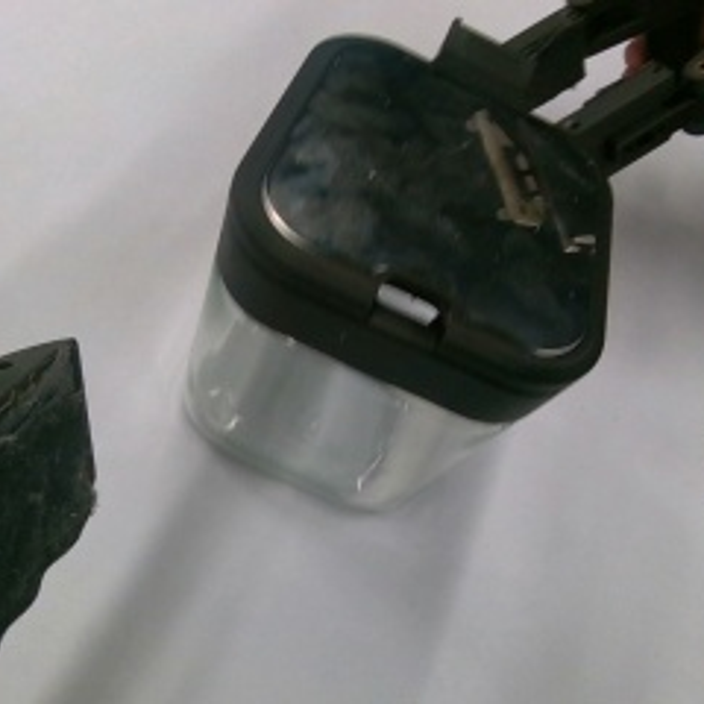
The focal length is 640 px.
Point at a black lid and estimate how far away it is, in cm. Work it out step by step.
Pixel: (412, 256)
Edge pixels: (253, 147), (602, 321)
Apparent span = sqrt((602 - 253)^2 + (321 - 147)^2) = 390 px
Actual span ≈ 7.2 cm
Depth = focal length * actual span / apparent span = 640 * 7.2 / 390 = 11.8 cm
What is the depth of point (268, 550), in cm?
16.5
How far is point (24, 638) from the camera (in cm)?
13.9
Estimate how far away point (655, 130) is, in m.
0.186
